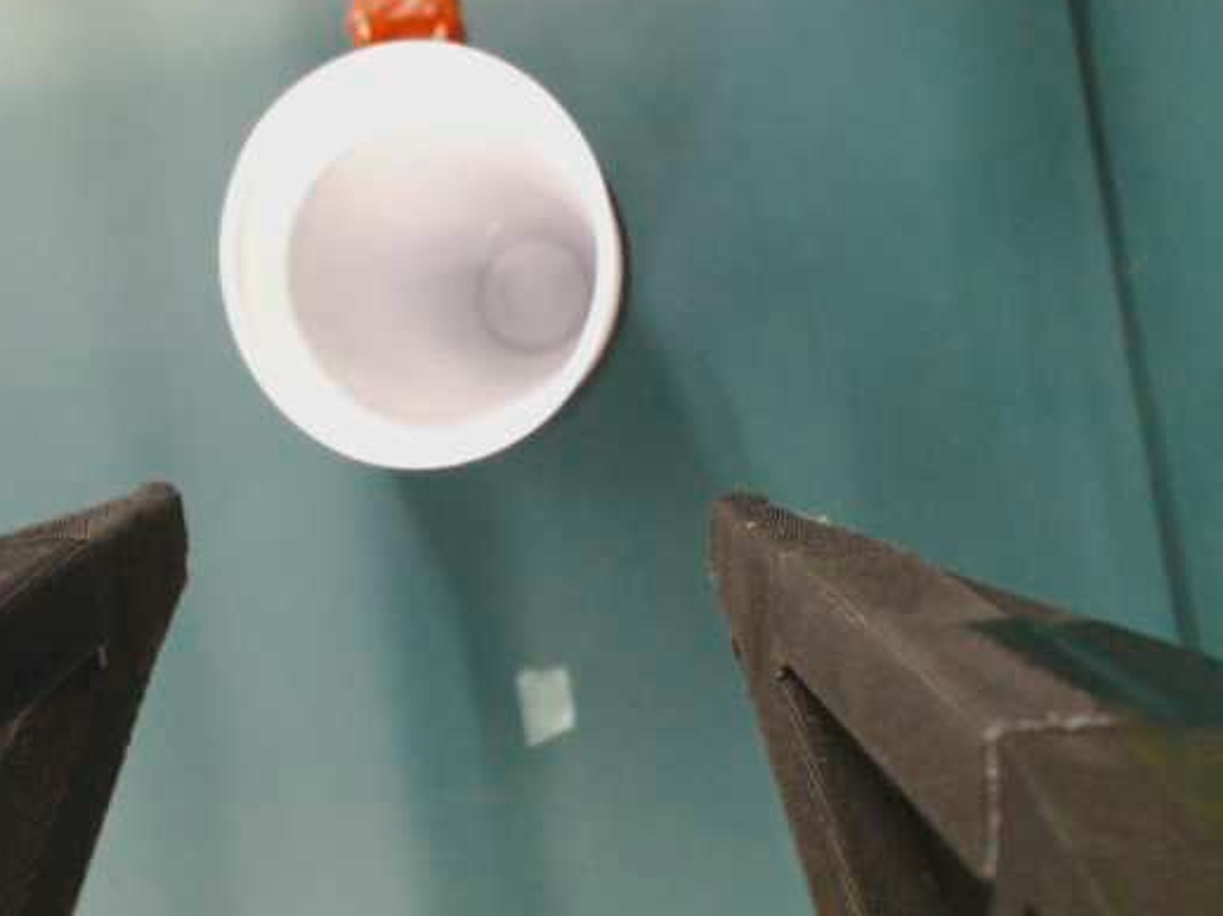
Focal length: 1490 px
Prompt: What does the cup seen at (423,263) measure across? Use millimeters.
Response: 73 mm.

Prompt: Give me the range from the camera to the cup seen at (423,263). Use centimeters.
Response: 32.8 cm.

